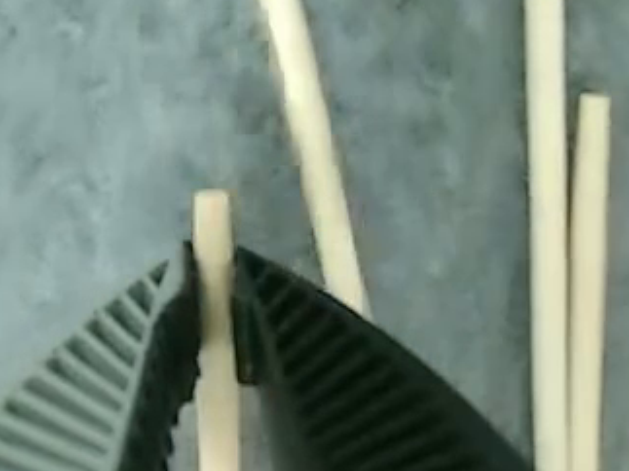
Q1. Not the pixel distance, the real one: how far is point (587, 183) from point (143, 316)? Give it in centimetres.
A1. Roughly 8.9 cm.

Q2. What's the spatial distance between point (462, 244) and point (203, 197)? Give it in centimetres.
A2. Roughly 5.1 cm.

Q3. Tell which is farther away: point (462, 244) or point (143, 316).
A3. Point (462, 244).

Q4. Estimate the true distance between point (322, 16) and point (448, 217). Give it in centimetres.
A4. Roughly 4.4 cm.

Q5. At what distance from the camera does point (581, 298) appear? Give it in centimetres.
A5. Roughly 16.8 cm.

